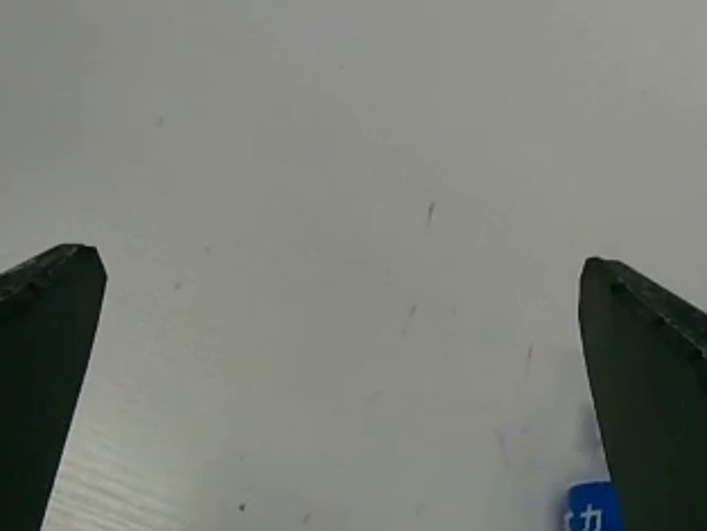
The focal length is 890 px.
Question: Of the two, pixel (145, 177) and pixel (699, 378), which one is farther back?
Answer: pixel (145, 177)

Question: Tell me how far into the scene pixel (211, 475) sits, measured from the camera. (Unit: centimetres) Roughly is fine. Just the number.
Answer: 38

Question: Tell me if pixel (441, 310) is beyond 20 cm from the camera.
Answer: yep

